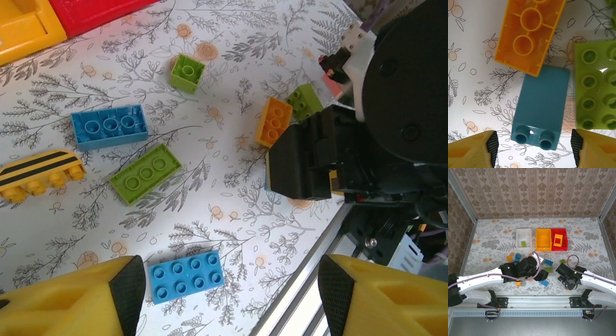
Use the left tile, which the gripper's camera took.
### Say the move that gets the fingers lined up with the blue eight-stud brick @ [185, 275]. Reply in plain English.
1.5 inches left and 4.6 inches down to line up with the blue eight-stud brick @ [185, 275].

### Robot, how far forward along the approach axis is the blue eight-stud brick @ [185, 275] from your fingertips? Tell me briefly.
Close to 4.1 inches.

